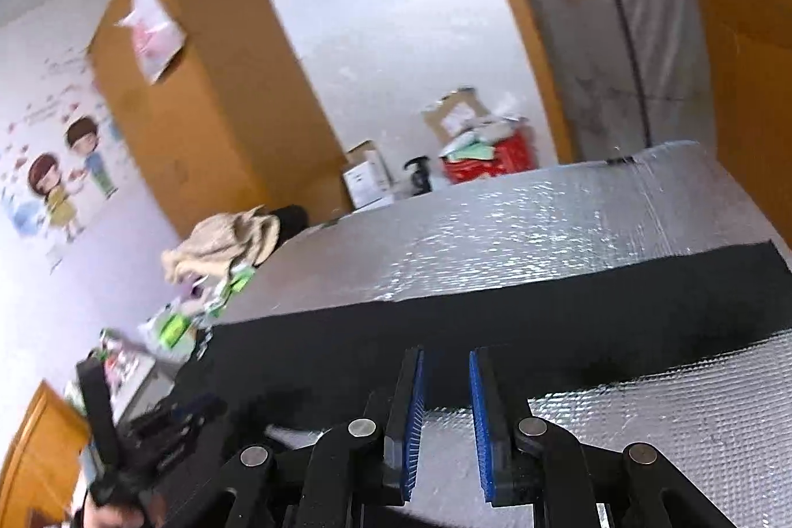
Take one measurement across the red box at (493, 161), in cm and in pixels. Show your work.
Real size ≈ 32.1 cm
Edges: (448, 177), (528, 149)
Size in pixels = √((528 - 448)² + (177 - 149)²) = 85 px
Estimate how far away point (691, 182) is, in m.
0.407
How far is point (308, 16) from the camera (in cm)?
120.4
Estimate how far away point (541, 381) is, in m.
0.282
